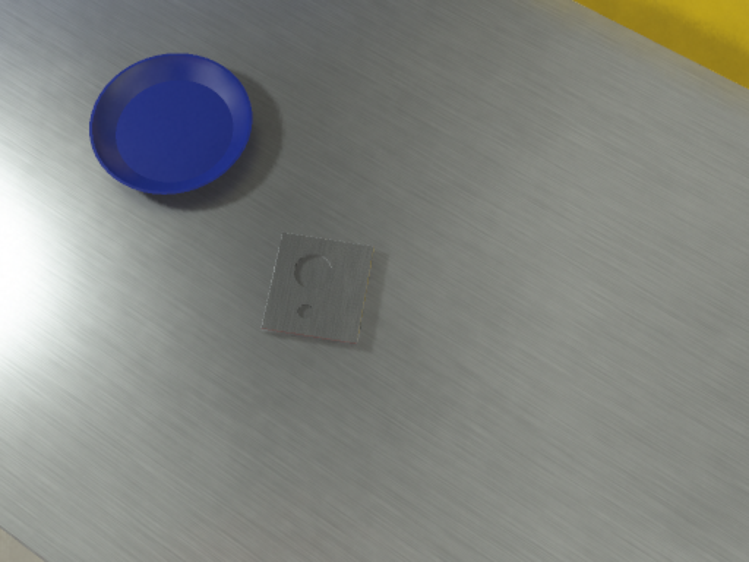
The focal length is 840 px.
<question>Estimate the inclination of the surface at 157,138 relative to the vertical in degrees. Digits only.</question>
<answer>90</answer>
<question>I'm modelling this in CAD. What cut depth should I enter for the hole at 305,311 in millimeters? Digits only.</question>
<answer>3</answer>
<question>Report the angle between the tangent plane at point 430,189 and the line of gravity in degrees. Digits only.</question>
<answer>90</answer>
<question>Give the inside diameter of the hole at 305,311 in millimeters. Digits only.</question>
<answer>11</answer>
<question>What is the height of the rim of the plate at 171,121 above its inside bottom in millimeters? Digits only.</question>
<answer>14</answer>
